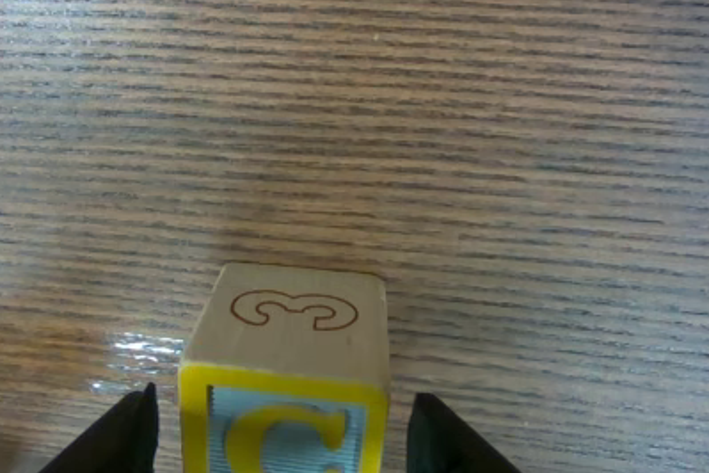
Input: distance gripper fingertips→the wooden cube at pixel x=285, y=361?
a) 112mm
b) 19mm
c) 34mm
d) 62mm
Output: b
